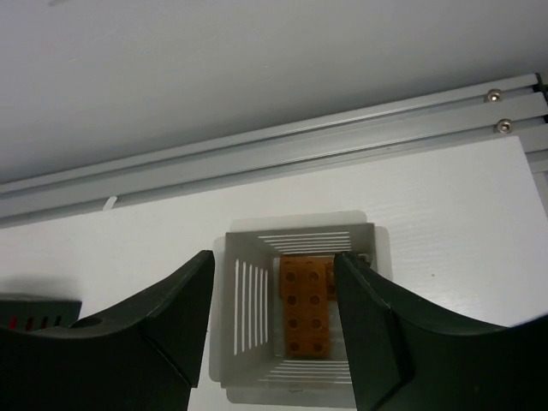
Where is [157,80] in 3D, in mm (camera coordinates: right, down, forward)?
(-99, -103, 268)

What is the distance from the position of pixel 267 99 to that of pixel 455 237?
0.195 meters

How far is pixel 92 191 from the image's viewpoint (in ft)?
1.151

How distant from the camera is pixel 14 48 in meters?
0.225

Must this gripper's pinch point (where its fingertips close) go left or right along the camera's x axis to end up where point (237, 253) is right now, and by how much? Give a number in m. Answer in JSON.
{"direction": "left", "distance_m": 0.020}

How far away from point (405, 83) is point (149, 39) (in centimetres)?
21.7

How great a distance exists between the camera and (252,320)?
0.201m

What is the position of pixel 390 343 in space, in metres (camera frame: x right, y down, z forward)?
(0.025, 0.031, 0.078)

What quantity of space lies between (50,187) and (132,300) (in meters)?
0.349

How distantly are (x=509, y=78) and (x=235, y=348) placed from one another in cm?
33.0

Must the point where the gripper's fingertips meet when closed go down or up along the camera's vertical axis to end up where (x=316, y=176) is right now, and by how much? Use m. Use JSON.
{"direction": "up", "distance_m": 0.049}

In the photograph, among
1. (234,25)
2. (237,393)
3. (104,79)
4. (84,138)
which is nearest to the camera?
(237,393)

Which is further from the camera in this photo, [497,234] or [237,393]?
[497,234]

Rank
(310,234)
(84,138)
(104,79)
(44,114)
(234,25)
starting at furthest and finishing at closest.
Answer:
(84,138), (44,114), (104,79), (234,25), (310,234)

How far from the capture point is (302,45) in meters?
0.251

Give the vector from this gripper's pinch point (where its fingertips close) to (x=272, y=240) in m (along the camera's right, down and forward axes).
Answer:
(-0.002, -0.004, 0.049)

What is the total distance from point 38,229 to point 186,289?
1.026ft

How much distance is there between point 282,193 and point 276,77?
0.318 ft

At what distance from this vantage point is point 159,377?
7.9 centimetres

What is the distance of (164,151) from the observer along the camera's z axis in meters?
0.343

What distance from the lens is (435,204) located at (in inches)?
10.12

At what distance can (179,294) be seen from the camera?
0.315ft

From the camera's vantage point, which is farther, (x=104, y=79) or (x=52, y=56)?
(x=104, y=79)

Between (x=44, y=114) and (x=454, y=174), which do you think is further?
(x=44, y=114)

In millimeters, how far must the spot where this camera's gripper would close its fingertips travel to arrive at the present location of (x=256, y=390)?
60

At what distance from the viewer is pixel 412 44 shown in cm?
26.0

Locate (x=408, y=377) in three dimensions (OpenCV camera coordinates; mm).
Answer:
(26, 34, 67)
